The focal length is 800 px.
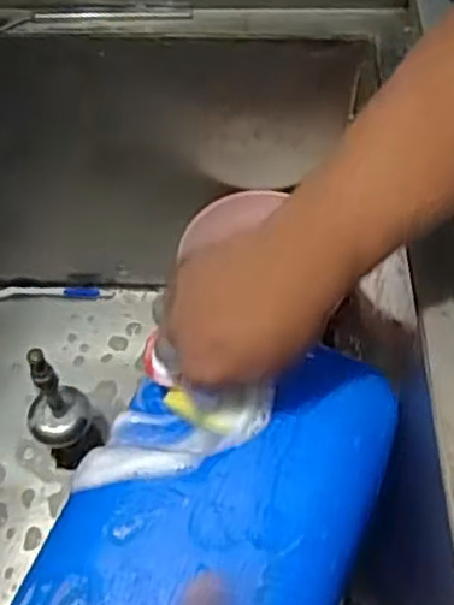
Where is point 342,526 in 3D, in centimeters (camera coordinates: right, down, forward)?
(6.6, 12.4, 47.3)

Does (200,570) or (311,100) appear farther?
(311,100)

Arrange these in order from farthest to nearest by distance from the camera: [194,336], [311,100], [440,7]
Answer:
[311,100] > [440,7] > [194,336]

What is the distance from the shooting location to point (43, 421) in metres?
0.753

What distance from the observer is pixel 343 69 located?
0.595 meters

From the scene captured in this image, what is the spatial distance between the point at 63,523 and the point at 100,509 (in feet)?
0.079

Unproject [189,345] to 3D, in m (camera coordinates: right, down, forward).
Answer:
(-0.020, 0.022, 0.432)

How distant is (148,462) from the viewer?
482 millimetres

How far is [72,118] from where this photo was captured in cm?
67.6

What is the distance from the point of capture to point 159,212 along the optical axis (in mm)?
819

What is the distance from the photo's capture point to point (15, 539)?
0.810 metres

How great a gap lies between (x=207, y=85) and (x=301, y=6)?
9.8cm

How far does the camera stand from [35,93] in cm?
63.5

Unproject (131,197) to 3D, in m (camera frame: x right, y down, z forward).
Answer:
(-0.096, -0.106, 0.800)

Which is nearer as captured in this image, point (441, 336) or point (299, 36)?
point (441, 336)

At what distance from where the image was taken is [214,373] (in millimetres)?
434

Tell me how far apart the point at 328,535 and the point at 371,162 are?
22.2cm

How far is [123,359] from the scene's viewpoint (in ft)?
2.915

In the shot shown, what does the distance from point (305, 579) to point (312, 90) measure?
355 mm

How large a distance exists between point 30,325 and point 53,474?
16.9 cm

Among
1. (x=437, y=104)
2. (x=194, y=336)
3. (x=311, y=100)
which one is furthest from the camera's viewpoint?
(x=311, y=100)

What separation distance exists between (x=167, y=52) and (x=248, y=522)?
0.335m

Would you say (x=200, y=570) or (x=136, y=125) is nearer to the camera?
(x=200, y=570)
